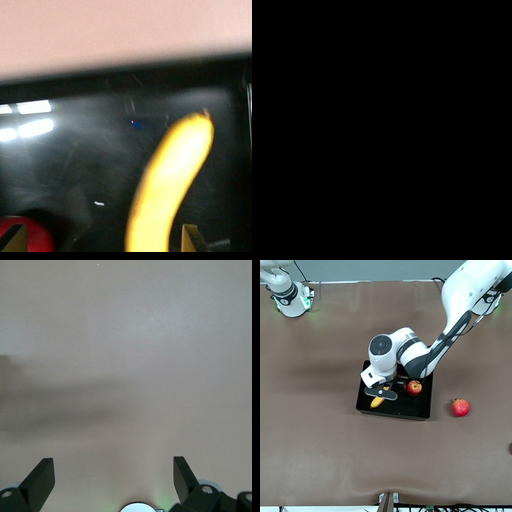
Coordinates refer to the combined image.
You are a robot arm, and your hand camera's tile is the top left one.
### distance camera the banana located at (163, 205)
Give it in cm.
22

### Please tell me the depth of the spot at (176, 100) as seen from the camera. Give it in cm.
26

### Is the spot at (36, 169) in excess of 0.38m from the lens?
No

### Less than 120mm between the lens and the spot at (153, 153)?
No

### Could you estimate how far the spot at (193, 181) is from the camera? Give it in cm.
26

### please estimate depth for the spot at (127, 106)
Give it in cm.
26

